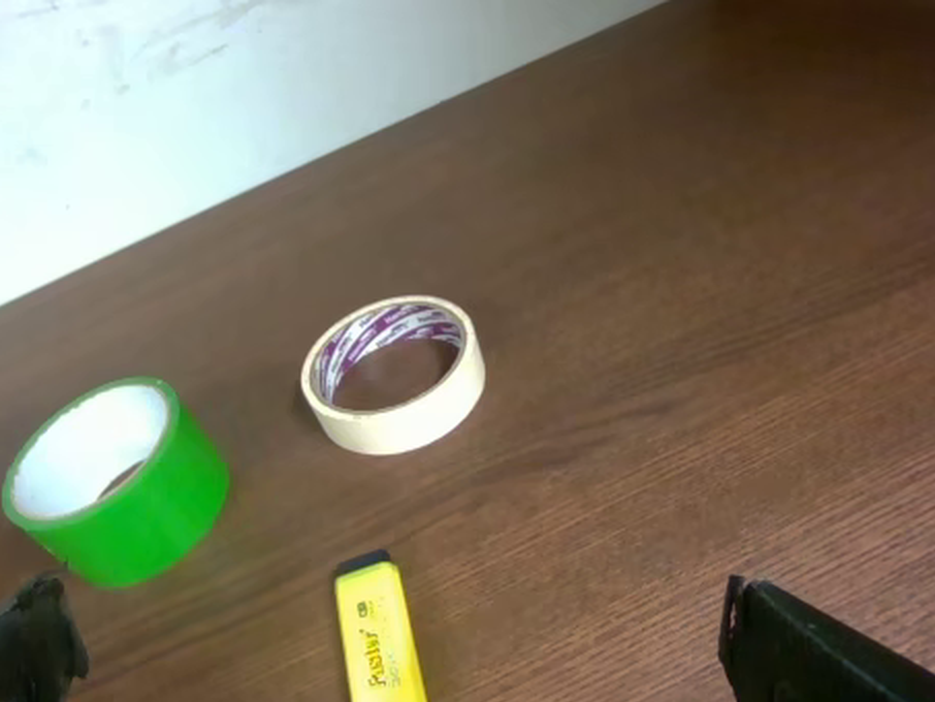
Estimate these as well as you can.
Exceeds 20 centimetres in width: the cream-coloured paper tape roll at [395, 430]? No.
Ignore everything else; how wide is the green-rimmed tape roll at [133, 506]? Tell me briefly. The green-rimmed tape roll at [133, 506] has a width of 8.1 centimetres.
